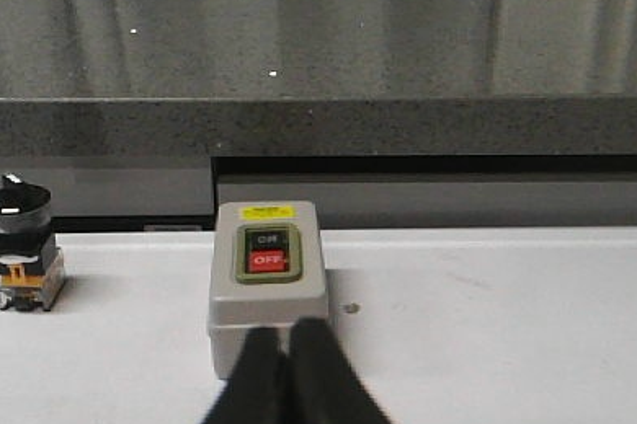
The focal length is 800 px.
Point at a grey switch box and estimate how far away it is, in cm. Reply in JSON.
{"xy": [270, 269], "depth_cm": 40.8}
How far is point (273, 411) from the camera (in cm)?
8.7
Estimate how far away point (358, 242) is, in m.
0.538
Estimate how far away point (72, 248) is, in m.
0.529
